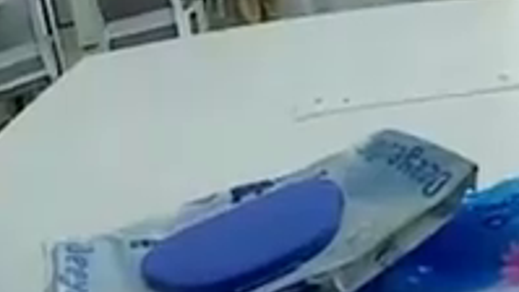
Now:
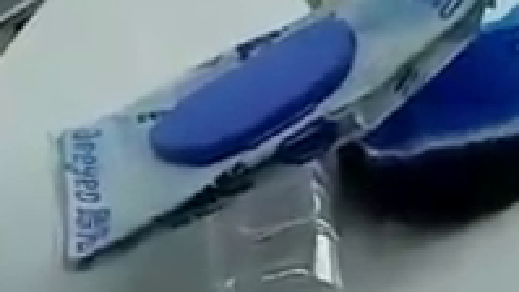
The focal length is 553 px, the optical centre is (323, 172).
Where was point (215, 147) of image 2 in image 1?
[203, 287]
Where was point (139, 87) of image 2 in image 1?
[134, 209]
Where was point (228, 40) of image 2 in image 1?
[223, 181]
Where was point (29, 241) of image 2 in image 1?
out of view
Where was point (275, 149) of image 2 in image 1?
out of view
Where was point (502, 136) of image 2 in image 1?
out of view
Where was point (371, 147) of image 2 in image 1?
out of view
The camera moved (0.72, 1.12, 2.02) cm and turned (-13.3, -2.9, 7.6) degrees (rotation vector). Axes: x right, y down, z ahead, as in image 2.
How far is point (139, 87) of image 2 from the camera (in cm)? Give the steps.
Match in image 1: (134, 209)
Lens distortion: too large to triangulate
Depth: about 45.6 cm
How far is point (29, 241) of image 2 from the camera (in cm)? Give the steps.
Match in image 1: out of view, so can't triangulate
Depth: about 33.1 cm
